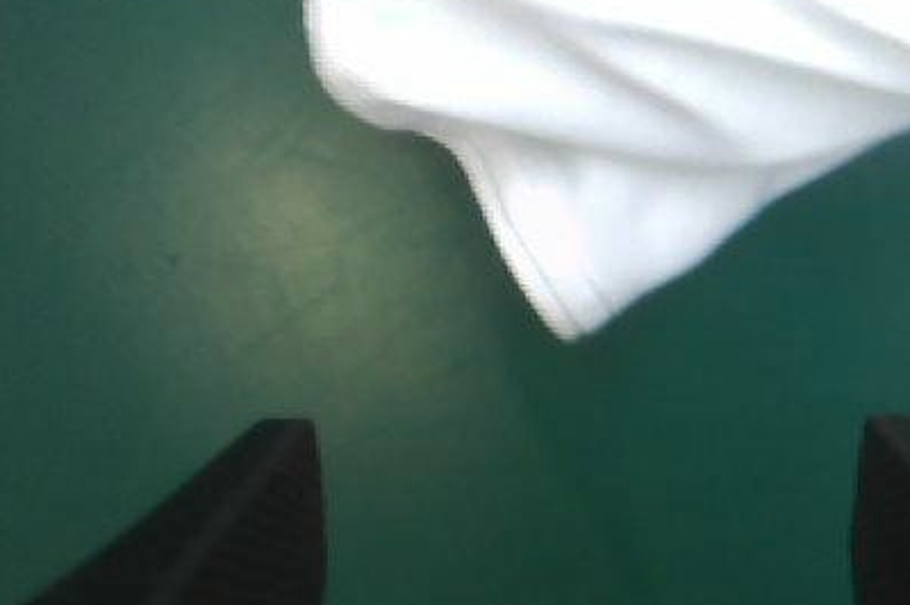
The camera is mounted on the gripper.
Measured left/right from the fingertips, the teal-green cover @ column 73, row 167 sits 3.4 inches to the left.
Looking down the gripper's axis, the fingertips are behind the teal-green cover @ column 73, row 167 by 3.1 inches.
